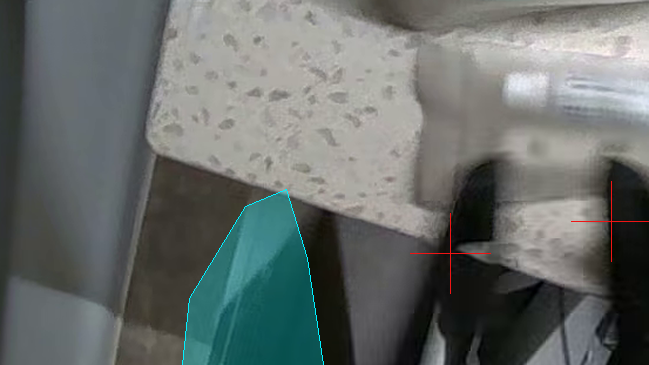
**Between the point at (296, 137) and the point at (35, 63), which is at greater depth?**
point at (35, 63)

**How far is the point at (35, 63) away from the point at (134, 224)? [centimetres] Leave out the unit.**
11.1

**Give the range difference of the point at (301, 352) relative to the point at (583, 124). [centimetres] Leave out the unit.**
108.0

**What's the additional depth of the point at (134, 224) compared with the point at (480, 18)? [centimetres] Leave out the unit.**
34.5

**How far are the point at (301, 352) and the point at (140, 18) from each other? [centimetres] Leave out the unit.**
88.1

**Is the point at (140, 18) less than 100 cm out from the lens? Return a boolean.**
True

